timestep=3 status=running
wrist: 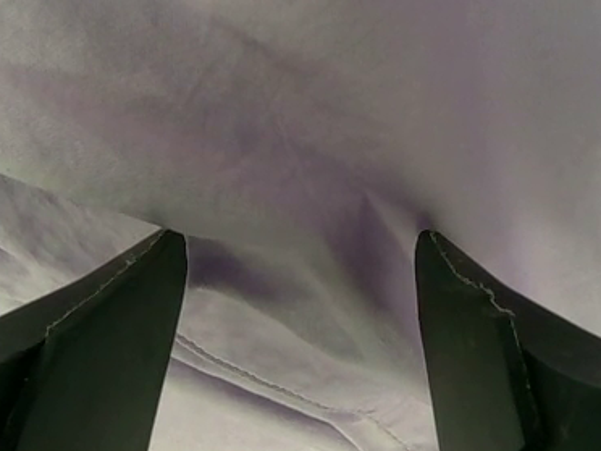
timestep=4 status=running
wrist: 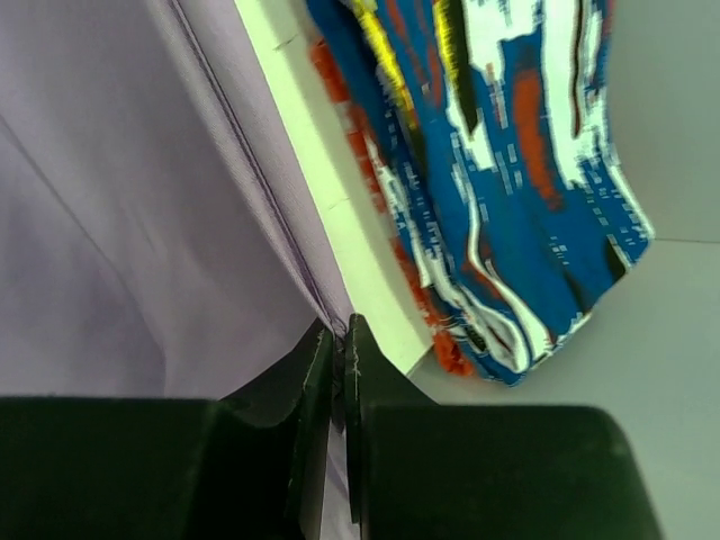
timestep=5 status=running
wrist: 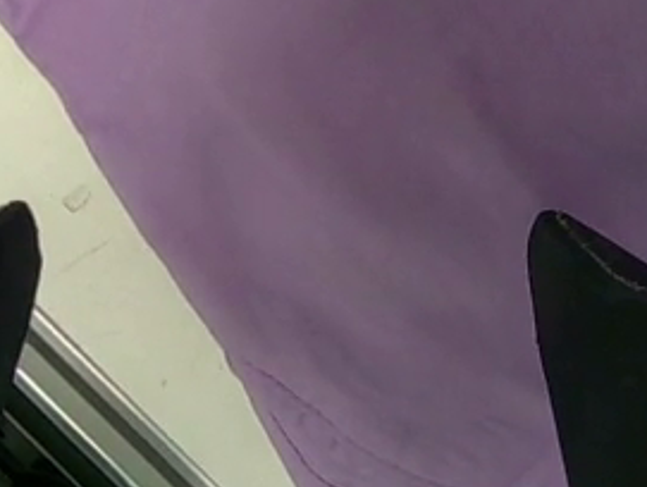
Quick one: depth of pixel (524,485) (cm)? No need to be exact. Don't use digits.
Twenty centimetres

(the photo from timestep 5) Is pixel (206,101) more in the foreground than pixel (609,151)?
No

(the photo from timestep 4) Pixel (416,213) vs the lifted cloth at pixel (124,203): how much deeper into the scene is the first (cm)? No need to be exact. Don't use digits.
Seven centimetres

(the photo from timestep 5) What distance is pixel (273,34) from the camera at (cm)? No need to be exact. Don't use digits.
Eighteen centimetres

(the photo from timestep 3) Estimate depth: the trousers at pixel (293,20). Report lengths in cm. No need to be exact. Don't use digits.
Thirteen centimetres

